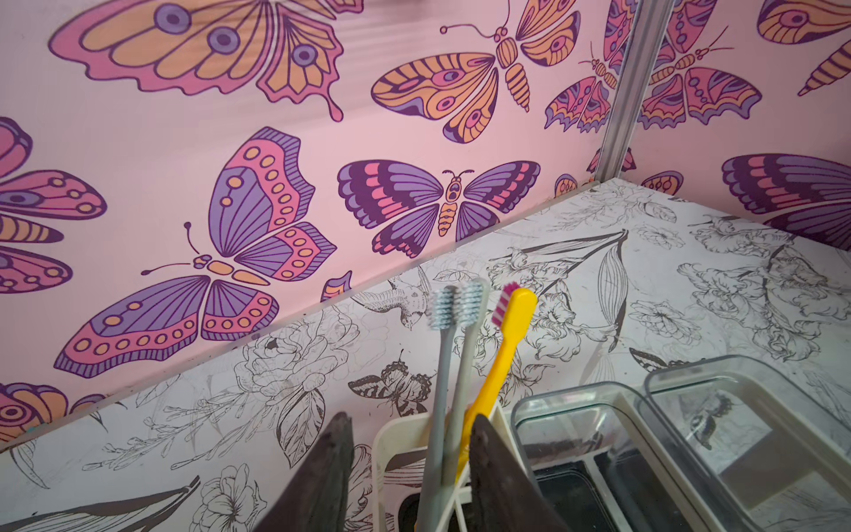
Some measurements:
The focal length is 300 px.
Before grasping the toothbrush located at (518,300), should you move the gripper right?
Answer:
yes
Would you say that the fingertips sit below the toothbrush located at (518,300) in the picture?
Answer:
Yes.
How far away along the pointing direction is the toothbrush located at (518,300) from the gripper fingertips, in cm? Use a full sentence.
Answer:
The gripper's remaining advance to be level with the toothbrush located at (518,300) is 4.8 cm.
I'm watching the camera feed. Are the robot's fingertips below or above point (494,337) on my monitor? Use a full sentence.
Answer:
In the picture, the robot's fingertips are below point (494,337).
